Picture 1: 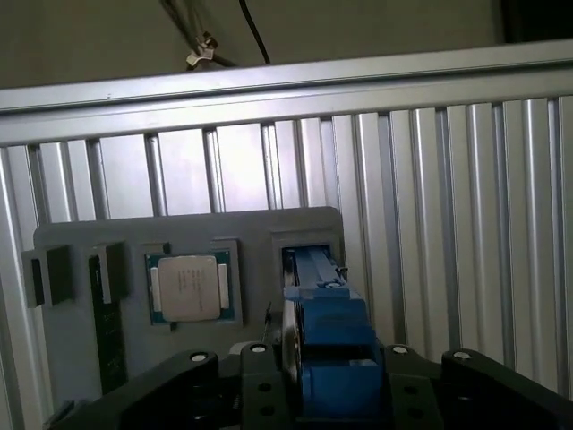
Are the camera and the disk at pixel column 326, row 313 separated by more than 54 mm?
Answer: Yes.
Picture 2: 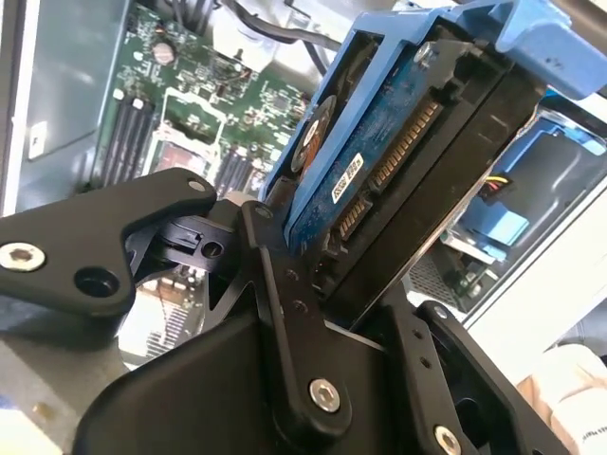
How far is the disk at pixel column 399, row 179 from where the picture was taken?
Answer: It's about 89 mm away.
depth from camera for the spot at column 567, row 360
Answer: It's roughly 915 mm from the lens.
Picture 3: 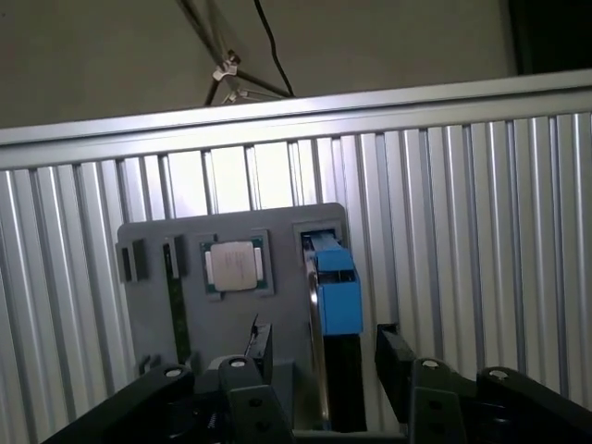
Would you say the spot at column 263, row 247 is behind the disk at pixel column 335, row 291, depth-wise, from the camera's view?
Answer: Yes.
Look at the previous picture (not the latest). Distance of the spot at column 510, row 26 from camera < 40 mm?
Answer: No.
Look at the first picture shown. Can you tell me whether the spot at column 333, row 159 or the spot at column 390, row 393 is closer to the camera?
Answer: That's the spot at column 390, row 393.
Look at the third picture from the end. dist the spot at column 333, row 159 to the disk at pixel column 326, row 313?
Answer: It's about 155 mm.
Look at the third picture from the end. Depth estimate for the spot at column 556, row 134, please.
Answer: Around 247 mm.
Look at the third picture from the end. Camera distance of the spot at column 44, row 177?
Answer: 237 mm or so.
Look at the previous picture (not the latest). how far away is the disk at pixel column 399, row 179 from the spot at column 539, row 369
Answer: They're about 1083 mm apart.
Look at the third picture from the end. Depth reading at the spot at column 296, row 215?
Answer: Looks like 235 mm.
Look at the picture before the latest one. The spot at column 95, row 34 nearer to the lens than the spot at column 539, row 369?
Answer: Yes.
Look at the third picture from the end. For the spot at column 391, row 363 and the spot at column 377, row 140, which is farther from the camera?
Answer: The spot at column 377, row 140 lies farther out.
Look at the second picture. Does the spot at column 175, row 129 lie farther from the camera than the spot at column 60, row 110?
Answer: Yes.
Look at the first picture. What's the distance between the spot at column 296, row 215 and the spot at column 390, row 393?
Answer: Around 161 mm, point to point.
